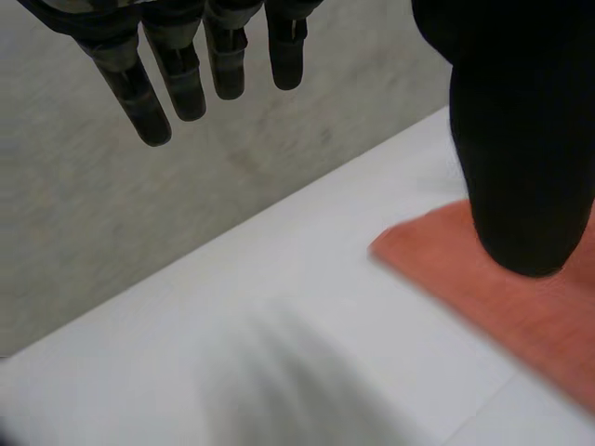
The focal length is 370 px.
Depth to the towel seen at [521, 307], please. 24.8 cm
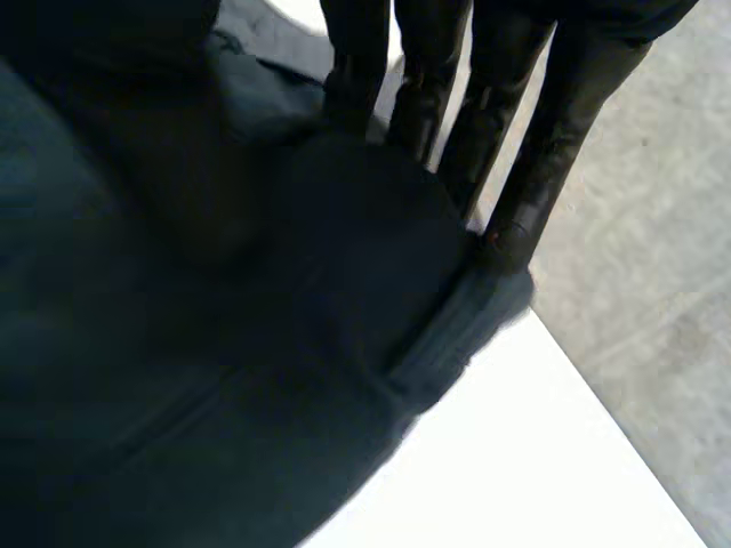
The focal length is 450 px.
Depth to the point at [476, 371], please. 30.9 cm
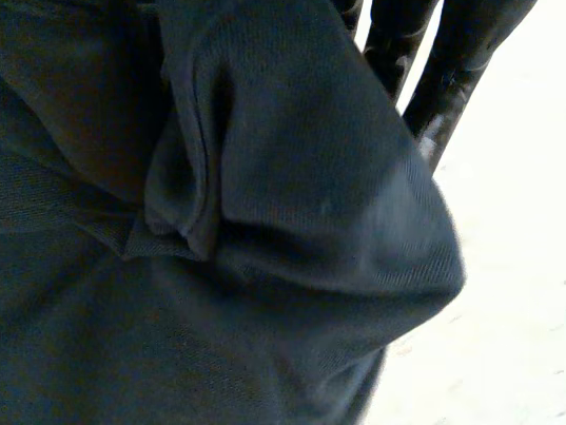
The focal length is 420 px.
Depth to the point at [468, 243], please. 48.1 cm
